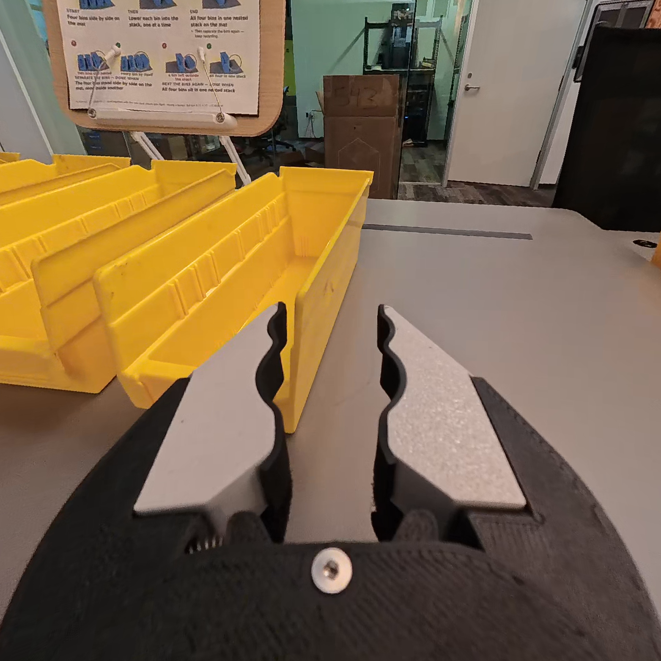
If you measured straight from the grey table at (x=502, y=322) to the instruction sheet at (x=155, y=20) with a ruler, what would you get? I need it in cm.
58.4 cm.
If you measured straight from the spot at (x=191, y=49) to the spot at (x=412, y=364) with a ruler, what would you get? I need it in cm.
57.3 cm.
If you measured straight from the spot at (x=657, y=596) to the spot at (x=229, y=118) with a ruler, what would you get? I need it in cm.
58.8 cm.
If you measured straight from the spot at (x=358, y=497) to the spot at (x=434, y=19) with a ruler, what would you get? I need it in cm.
620.0 cm.
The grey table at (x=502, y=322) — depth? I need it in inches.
12.4 in.
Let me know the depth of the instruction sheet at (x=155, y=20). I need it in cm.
46.4 cm.
